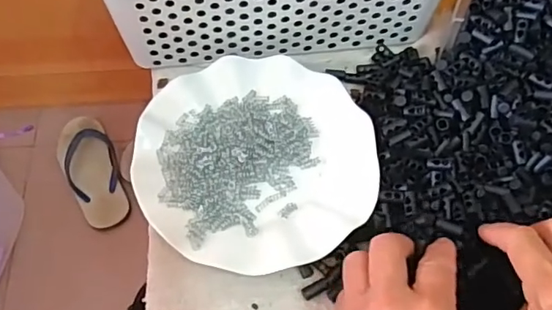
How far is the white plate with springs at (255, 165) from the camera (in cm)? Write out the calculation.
Endpoints: (130, 165), (379, 165)
Actual size ~ 19.6 cm
Apparent size = 379 - 130 = 249 px
Focal length ~ 520 px
Depth = focal length * actual size / apparent size = 520 * 19.6 / 249 = 40.9 cm
